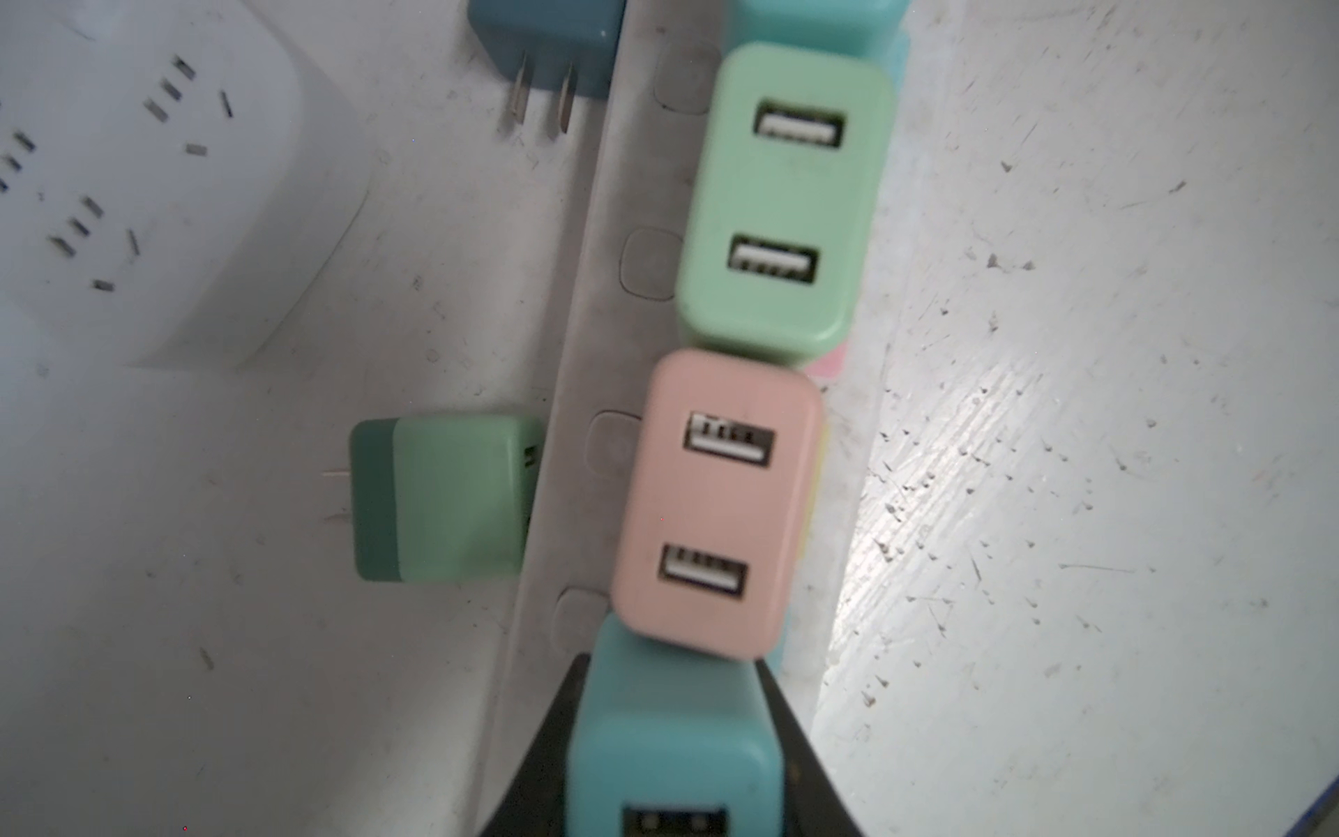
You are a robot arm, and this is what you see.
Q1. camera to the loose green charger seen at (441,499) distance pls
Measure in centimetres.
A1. Around 12.2 cm

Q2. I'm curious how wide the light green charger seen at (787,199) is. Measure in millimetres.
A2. Around 25 mm

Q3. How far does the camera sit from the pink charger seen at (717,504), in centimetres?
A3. Around 6.7 cm

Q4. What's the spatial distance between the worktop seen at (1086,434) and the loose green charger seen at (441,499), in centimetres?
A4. Around 18.0 cm

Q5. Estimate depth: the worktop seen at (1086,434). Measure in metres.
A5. Around 0.135 m

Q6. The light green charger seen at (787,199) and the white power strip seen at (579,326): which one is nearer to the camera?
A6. The light green charger

